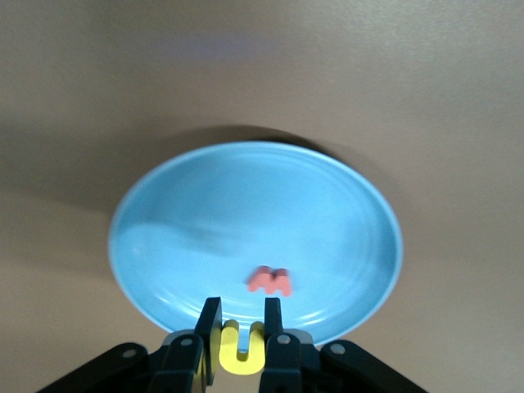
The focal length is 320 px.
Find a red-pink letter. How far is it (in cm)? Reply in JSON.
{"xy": [272, 281], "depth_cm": 24.6}
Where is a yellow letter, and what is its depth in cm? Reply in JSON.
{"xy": [242, 365], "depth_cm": 14.7}
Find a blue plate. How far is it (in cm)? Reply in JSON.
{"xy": [246, 205], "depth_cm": 21.0}
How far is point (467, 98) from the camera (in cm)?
17.7
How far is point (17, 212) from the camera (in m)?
0.225
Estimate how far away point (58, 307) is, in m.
0.282
